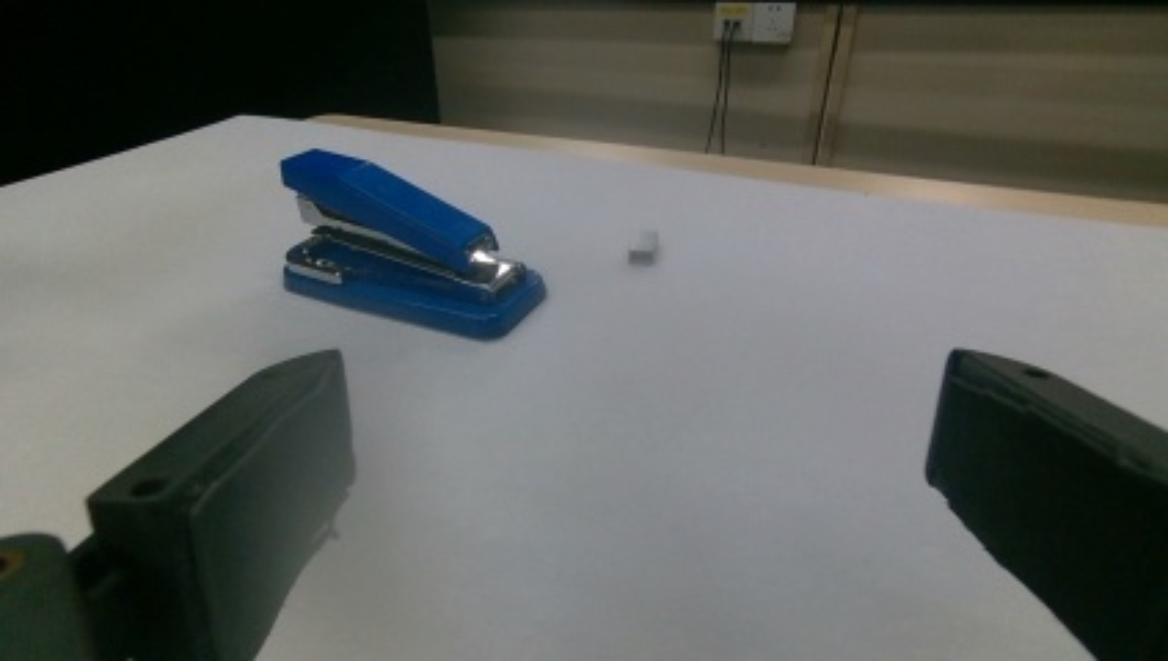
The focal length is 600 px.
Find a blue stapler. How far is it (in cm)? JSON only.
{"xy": [395, 257], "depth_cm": 27.7}
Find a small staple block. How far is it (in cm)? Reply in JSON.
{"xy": [643, 252], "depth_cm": 30.6}
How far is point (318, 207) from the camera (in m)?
0.292
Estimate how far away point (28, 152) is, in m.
0.731
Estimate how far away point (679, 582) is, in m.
0.159
